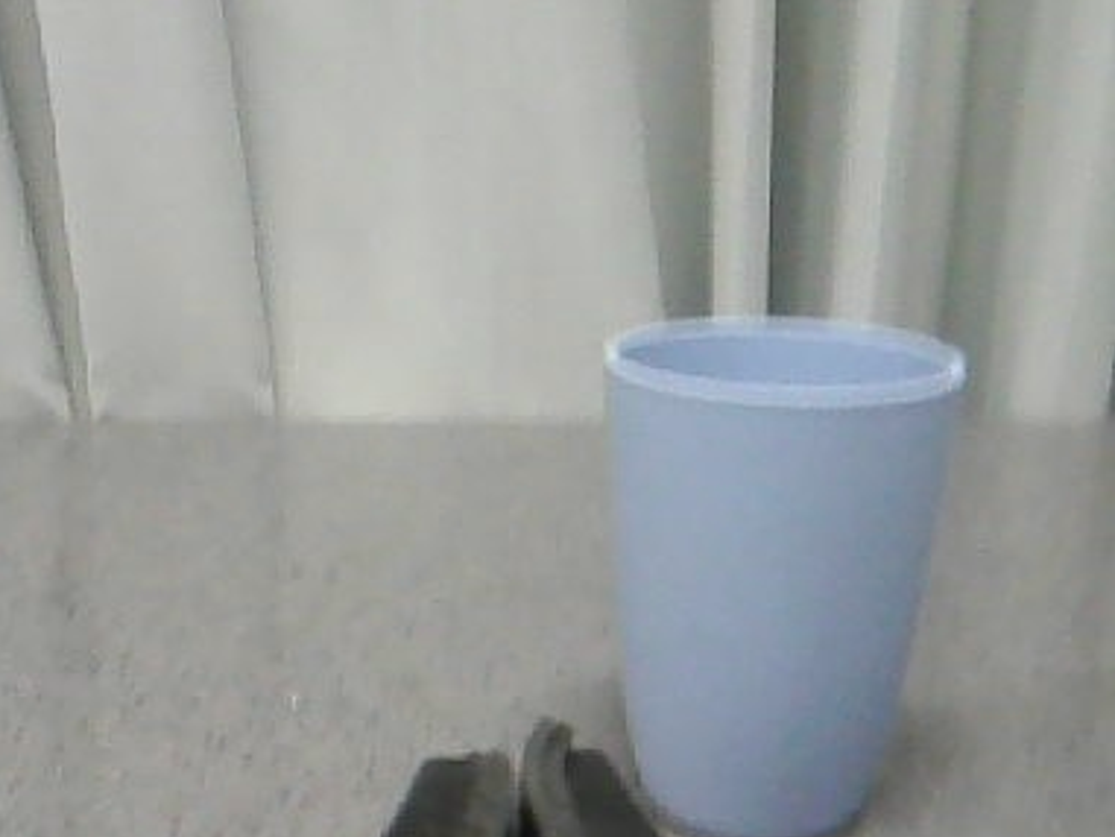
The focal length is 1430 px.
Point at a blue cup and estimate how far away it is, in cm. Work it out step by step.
Pixel: (779, 572)
Edge pixels: (618, 582), (926, 582)
Size in the image = 926 − 618 = 308 px
Actual size ≈ 6.7 cm
Depth = focal length × actual size ÷ size in the image = 1430 × 6.7 ÷ 308 = 31.1 cm
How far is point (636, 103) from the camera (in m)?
0.65
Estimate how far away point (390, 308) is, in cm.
68.4
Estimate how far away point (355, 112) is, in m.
0.66
